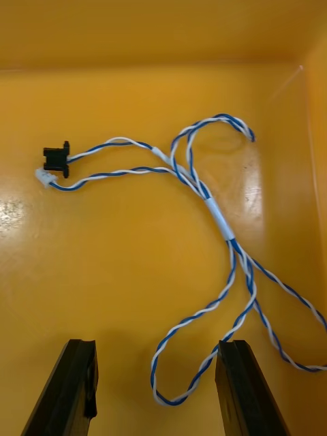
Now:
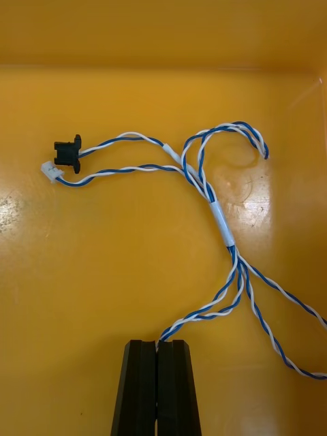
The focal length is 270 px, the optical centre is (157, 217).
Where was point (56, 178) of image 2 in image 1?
[50, 183]
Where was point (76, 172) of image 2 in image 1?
[65, 176]
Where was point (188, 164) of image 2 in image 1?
[178, 164]
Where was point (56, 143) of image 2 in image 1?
[45, 149]
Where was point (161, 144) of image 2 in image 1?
[150, 148]
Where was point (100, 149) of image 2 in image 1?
[89, 155]
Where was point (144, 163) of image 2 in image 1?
[135, 165]
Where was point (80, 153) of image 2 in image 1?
[69, 159]
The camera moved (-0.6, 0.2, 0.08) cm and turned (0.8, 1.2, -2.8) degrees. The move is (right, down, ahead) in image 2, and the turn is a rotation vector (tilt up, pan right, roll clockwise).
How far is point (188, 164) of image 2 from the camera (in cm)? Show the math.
Match in image 1: (178, 164)
Lens distortion: small
Corrected for the turn = (178, 164) rotated by (-0.8, -1.2, 2.8) degrees = (175, 169)
Parallax in x = 175 − 188 = -13 px
Pixels from centre = 175 − 157 = 18 px
Depth = (focal length × move right − pixels from centre × move ahead) ÷ parallax = (270 × (-0.6) − 18 × 0.08) ÷ (-13) = (-162 − 1.44) ÷ (-13) = -163.44 ÷ (-13) = 12.6 cm
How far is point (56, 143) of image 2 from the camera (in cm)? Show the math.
Match in image 1: (45, 149)
Lens distortion: small
Corrected for the turn = (45, 149) rotated by (-0.8, -1.2, 2.8) degrees = (42, 147)
Parallax in x = 42 − 56 = -14 px
Pixels from centre = 42 − 157 = -115 px
Depth = (focal length × move right − pixels from centre × move ahead) ÷ parallax = (270 × (-0.6) − (-115) × 0.08) ÷ (-14) = (-162 − (-9.2)) ÷ (-14) = -152.8 ÷ (-14) = 10.9 cm
